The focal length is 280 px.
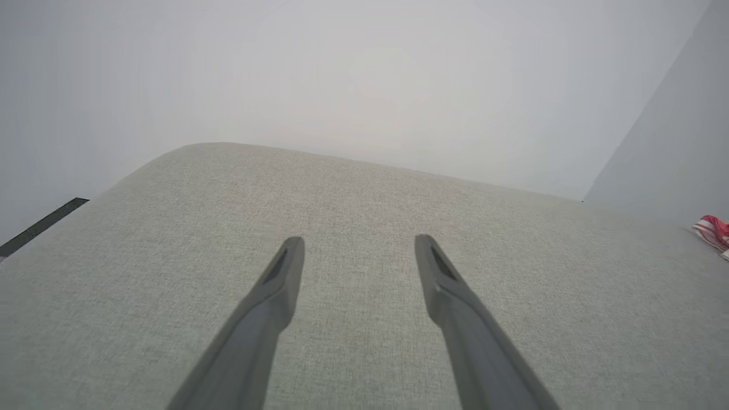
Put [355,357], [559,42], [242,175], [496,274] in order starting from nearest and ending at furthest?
[355,357] < [496,274] < [242,175] < [559,42]

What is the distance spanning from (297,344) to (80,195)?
1018 mm

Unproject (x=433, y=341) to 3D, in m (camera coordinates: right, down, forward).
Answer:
(0.050, 0.090, 0.203)

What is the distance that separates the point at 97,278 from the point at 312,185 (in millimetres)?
223

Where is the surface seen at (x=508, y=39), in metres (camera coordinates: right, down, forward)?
(0.277, -0.347, 0.520)

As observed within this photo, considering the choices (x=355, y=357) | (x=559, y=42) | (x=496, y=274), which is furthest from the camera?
(x=559, y=42)

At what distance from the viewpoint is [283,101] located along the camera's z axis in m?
0.61

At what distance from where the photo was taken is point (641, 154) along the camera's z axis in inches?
25.31

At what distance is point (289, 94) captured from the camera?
605 millimetres

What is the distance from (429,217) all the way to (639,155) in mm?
691

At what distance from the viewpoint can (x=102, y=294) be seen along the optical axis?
0.655ft

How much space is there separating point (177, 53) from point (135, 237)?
1.698 feet

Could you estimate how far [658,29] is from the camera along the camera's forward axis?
491mm

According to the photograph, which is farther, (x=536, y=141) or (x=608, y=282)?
(x=536, y=141)

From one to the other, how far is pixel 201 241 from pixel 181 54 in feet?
1.77

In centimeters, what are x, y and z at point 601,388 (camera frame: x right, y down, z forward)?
(17.2, 12.4, 19.2)

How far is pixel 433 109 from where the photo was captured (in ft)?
1.99

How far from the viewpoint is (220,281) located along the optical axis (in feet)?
0.72

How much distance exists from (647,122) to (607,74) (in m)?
0.19

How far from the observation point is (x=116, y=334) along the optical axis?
0.18m

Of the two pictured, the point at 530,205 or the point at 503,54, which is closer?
the point at 530,205

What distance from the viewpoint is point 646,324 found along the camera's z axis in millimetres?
241
